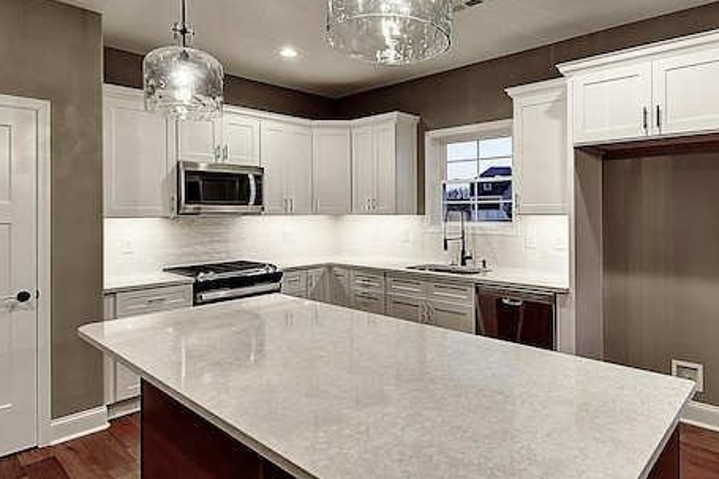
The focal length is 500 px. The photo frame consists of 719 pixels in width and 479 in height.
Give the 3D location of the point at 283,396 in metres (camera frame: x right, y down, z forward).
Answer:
(-0.21, 0.43, 1.42)

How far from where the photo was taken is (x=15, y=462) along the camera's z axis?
3.04 metres

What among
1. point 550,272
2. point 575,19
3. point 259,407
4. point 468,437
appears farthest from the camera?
point 550,272

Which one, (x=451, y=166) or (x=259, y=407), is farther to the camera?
(x=451, y=166)

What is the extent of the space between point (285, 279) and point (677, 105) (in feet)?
10.5

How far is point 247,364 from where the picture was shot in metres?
1.71

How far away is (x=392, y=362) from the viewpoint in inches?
66.8

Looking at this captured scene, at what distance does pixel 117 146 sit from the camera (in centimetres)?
375

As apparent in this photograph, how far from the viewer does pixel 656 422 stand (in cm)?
118

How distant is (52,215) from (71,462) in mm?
1443

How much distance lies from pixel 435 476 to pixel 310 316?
4.83 feet

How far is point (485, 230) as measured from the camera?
168 inches

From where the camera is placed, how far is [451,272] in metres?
4.11

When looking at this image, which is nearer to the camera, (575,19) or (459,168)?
(575,19)

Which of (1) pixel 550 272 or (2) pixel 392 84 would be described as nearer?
(1) pixel 550 272

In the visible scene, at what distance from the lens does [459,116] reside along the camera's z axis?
440 centimetres

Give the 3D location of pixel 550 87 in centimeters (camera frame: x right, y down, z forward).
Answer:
(135, -107, 337)

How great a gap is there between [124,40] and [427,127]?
2.59 m

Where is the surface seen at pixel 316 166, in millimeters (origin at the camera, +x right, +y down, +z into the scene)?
(-409, -729, 4979)

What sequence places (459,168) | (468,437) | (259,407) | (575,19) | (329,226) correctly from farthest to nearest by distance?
(329,226) > (459,168) > (575,19) > (259,407) > (468,437)

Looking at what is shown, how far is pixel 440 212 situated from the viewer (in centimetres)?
472

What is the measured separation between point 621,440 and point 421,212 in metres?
3.73

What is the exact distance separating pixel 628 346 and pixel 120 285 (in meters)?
3.53
